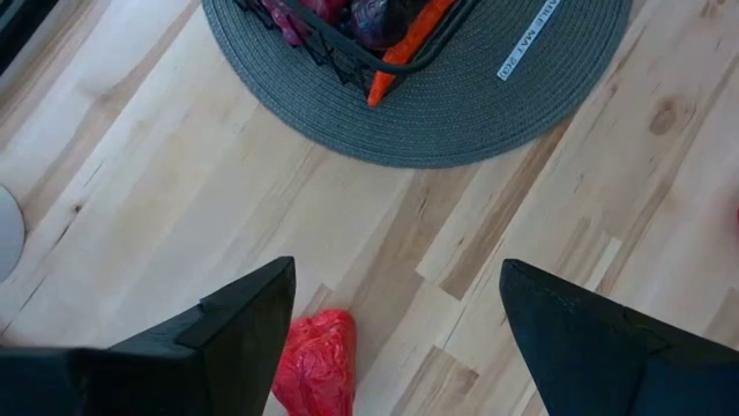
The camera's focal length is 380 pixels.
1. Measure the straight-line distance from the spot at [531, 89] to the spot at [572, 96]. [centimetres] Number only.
3.5
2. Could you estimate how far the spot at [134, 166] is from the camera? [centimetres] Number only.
29.2
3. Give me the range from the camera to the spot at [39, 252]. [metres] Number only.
0.284
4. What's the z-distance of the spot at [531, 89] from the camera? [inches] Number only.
12.1
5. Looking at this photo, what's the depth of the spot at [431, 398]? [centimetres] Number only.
29.0
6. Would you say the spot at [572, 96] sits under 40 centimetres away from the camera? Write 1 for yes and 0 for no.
1
